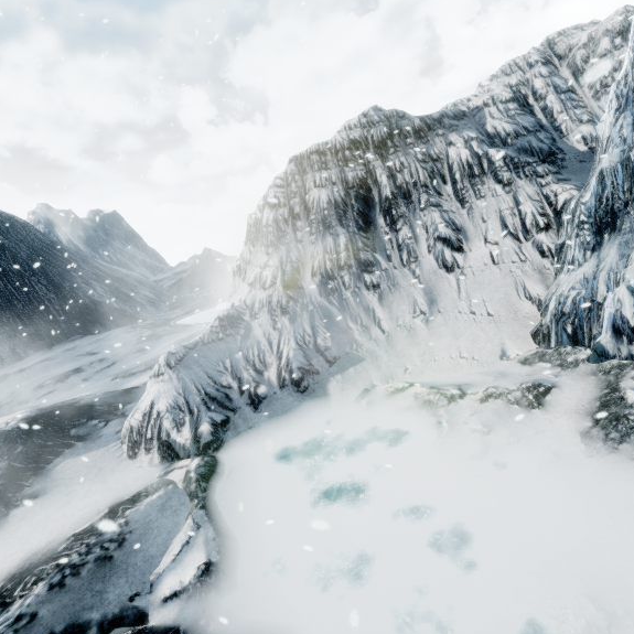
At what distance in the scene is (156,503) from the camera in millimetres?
4261

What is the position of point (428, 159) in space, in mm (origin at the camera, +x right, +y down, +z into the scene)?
(2682, -3813, 8375)

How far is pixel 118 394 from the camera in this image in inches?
315

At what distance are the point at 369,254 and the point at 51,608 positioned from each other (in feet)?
22.5

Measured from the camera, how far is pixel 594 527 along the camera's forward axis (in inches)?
109

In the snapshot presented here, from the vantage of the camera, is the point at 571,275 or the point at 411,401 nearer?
the point at 411,401

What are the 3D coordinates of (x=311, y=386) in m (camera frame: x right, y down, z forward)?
(-0.09, 1.15, 5.95)

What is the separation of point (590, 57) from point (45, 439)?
1481cm

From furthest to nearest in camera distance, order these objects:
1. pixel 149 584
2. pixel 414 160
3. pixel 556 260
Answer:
1. pixel 414 160
2. pixel 556 260
3. pixel 149 584

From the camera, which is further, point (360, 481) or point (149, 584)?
point (360, 481)

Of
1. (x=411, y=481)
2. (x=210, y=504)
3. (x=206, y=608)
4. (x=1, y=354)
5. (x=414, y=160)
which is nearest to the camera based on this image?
(x=206, y=608)

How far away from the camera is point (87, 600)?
307 centimetres

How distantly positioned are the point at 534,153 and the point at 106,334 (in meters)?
20.0

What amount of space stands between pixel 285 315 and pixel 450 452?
4.17m

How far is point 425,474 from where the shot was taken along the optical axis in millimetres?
3798

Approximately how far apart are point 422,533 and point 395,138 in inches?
332

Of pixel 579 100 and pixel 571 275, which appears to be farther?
pixel 579 100

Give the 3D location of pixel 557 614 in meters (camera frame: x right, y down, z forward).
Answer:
(1.54, 1.91, 2.35)

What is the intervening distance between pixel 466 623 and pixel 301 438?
9.48 feet

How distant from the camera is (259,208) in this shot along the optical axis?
9.26 meters

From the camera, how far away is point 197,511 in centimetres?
391

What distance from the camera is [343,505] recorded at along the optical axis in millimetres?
3760

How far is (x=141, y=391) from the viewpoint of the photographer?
806 cm
